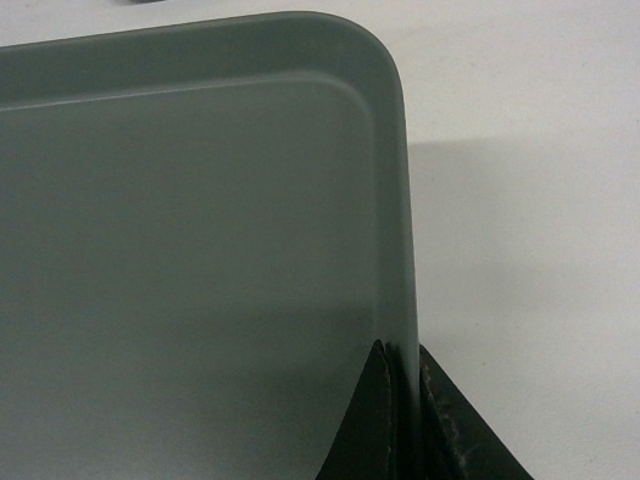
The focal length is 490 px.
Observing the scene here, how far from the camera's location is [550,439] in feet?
0.484

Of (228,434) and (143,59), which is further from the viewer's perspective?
(143,59)

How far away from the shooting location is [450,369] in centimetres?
16.1

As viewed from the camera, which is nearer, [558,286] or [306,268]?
[306,268]

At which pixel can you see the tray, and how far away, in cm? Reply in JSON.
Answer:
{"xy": [171, 252], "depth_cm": 12.9}

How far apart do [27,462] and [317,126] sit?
10.8 cm

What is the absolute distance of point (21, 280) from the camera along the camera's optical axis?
0.132m

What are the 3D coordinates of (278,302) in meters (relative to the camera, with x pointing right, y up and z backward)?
(-0.010, -0.015, -0.118)

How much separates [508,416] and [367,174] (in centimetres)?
9.1

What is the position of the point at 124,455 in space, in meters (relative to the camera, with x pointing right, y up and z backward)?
(-0.042, -0.046, -0.106)

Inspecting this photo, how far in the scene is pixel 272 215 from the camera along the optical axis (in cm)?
13.0

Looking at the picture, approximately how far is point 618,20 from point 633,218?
122 mm

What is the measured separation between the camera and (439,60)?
241 millimetres

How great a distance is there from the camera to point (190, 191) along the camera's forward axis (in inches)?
5.41

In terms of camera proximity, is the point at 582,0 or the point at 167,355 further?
the point at 582,0

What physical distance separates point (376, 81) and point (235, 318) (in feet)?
0.238

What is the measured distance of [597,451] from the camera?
14.3 centimetres

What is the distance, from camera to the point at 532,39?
230 millimetres
